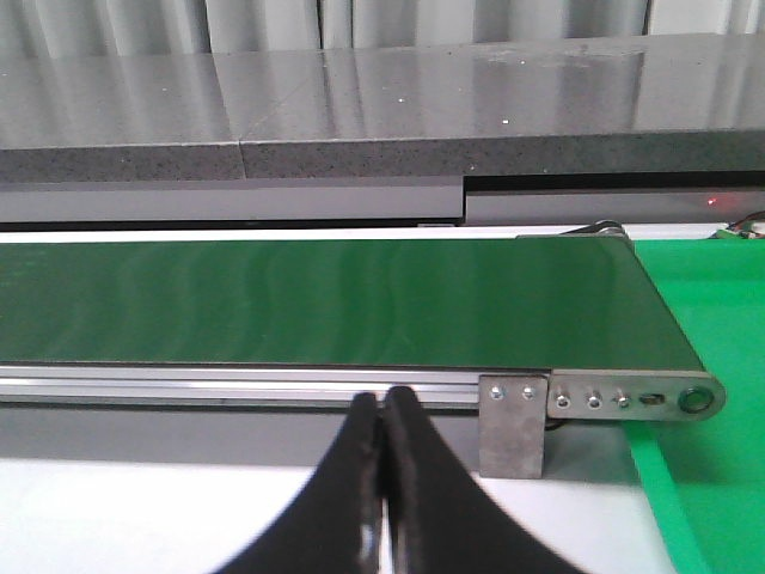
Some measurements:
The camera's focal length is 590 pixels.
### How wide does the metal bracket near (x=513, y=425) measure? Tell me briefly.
Best guess: 3.3 cm.

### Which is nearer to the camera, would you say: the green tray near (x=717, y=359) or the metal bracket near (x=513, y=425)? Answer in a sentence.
That's the metal bracket.

